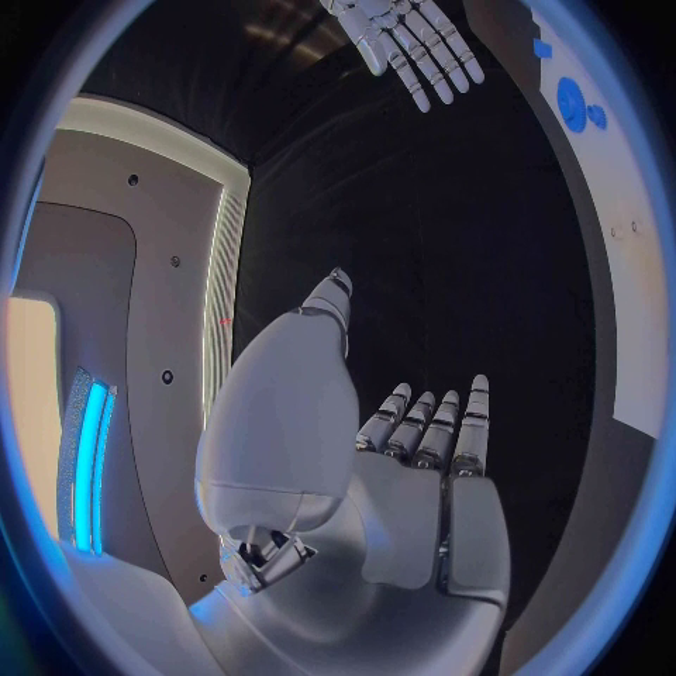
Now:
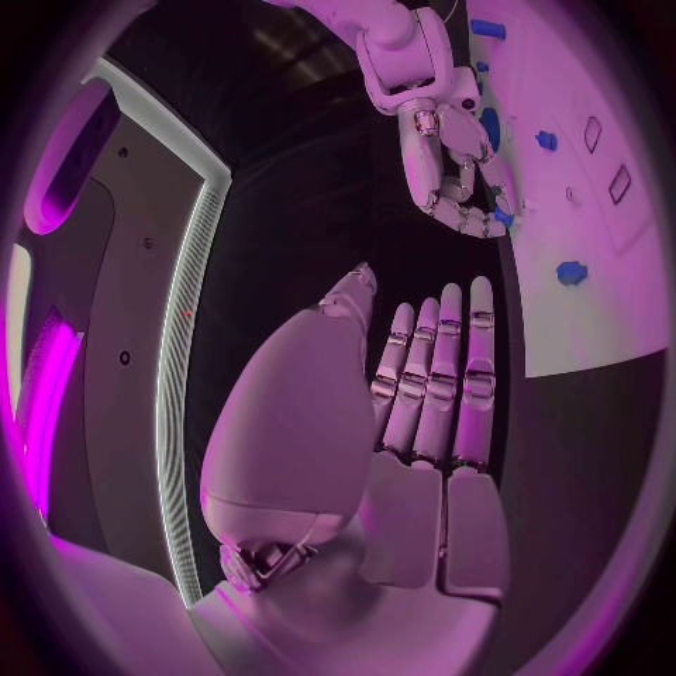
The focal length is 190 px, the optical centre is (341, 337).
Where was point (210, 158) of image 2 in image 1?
[225, 162]
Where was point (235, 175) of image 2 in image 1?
[254, 172]
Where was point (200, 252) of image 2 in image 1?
[230, 258]
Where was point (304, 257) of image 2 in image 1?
[336, 251]
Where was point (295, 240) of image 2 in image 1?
[324, 233]
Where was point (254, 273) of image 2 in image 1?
[285, 274]
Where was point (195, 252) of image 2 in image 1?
[224, 259]
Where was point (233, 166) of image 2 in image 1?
[249, 165]
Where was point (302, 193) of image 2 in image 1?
[325, 180]
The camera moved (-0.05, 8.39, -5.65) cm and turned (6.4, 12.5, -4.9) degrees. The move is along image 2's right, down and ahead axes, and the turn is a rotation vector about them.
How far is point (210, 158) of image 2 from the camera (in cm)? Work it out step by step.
Same point in image 1: (225, 162)
Lens distortion: too large to triangulate
Estimated depth ≈ 120.5 cm
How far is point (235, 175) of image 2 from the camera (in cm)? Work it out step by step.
Same point in image 1: (254, 172)
Lens distortion: too large to triangulate
Estimated depth ≈ 131.5 cm
